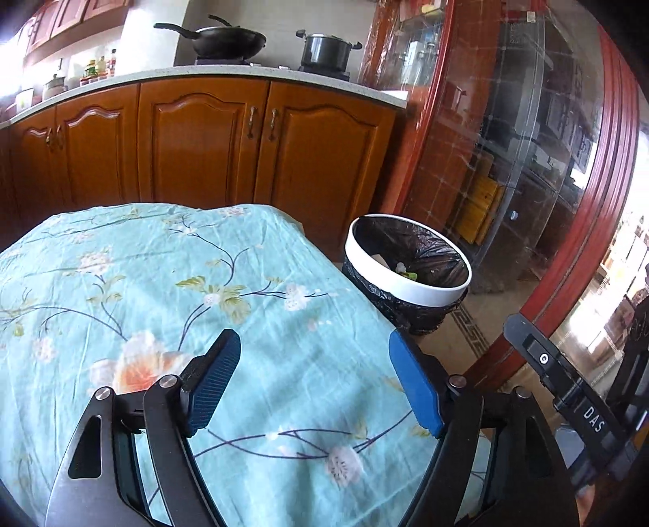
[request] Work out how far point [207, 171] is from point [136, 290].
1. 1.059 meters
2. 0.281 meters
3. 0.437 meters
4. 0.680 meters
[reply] 4
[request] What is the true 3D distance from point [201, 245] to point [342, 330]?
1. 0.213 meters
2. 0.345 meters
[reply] 1
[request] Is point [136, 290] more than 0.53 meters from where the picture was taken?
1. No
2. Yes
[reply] 1
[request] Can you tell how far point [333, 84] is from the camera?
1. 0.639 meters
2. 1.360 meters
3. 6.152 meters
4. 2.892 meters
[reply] 1
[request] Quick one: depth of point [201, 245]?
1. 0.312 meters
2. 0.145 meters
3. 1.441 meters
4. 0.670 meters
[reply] 1
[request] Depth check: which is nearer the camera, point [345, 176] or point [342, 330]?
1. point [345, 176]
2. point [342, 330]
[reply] 2
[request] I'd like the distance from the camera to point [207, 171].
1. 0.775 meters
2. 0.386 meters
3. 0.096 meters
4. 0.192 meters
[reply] 1
